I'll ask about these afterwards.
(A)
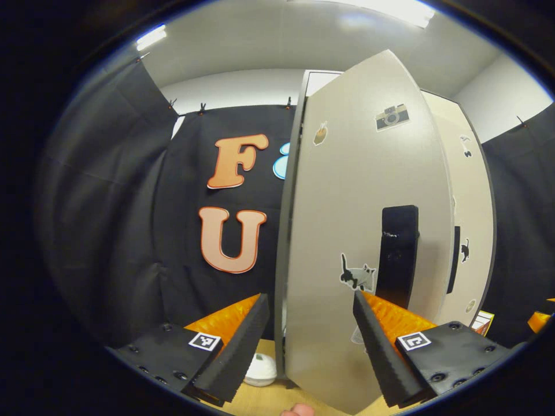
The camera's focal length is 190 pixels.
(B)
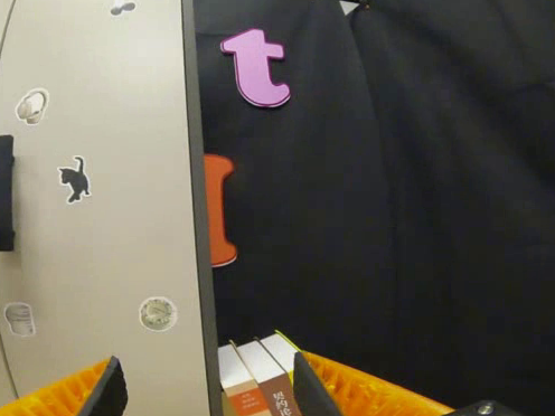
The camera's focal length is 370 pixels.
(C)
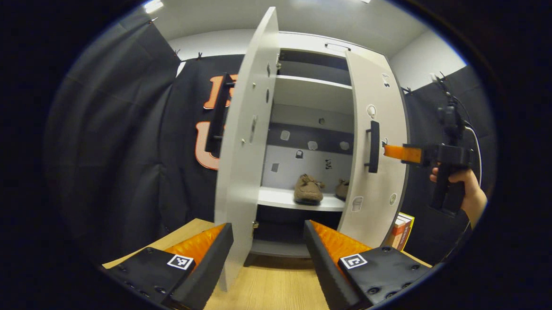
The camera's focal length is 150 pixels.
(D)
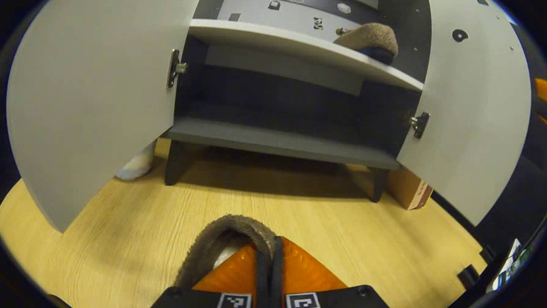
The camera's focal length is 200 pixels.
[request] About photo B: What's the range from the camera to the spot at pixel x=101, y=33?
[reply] 38.0 centimetres.
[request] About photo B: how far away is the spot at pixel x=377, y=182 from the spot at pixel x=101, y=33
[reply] 83.0 centimetres.
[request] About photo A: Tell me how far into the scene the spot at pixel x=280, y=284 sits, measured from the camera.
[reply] 30.5 centimetres.
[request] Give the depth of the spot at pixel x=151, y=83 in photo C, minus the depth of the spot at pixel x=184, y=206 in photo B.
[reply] 15.1 centimetres.
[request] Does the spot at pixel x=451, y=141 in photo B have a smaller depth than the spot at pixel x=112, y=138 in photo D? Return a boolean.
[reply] False
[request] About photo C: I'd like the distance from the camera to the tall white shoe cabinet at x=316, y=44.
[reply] 46.1 centimetres.
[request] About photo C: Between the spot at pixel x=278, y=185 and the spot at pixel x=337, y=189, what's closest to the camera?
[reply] The spot at pixel x=337, y=189.
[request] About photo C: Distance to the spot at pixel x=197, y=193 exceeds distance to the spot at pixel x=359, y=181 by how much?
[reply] 50.7 centimetres.
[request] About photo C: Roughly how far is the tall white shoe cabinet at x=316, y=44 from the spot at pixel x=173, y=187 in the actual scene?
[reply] 118.7 centimetres.
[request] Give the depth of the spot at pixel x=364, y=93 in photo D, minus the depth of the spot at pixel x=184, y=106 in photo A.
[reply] -35.5 centimetres.
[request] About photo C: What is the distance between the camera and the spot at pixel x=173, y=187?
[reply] 78.9 centimetres.
